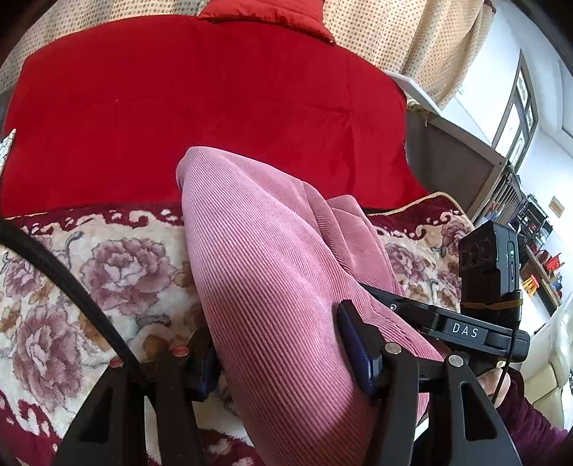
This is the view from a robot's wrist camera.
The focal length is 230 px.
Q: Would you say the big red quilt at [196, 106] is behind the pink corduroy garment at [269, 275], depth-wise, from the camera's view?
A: yes
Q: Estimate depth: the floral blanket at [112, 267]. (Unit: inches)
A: It's 9.3 in away.
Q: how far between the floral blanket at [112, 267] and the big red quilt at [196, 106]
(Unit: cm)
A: Looks like 37.5 cm.
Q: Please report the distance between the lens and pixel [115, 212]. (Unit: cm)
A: I'd estimate 31.0 cm.
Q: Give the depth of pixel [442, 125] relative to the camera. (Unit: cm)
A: Looks like 76.8 cm.
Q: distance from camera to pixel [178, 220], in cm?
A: About 34.8 cm from the camera.
